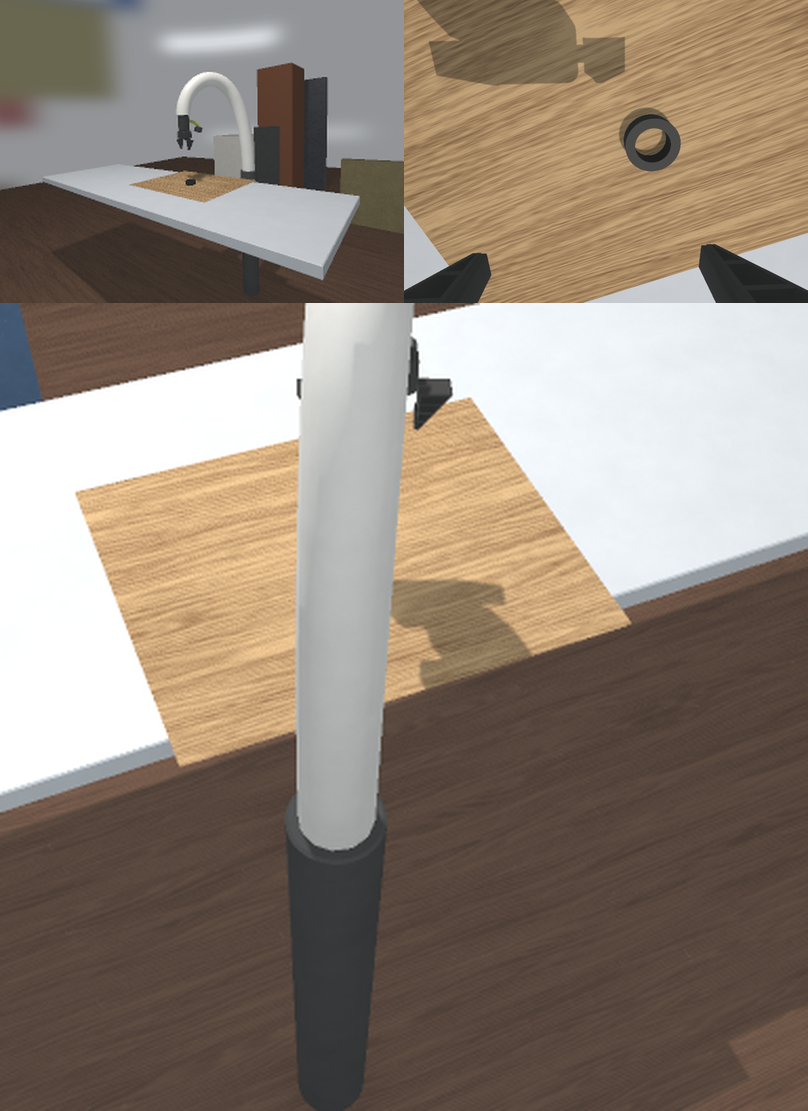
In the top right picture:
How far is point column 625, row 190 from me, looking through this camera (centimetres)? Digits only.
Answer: 26.7
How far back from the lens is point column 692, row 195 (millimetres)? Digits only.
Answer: 271
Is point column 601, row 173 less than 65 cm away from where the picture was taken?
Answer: yep
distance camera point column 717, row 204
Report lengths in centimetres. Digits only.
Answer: 27.5
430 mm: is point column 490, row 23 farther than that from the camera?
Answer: nope
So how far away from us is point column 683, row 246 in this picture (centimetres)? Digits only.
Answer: 29.2
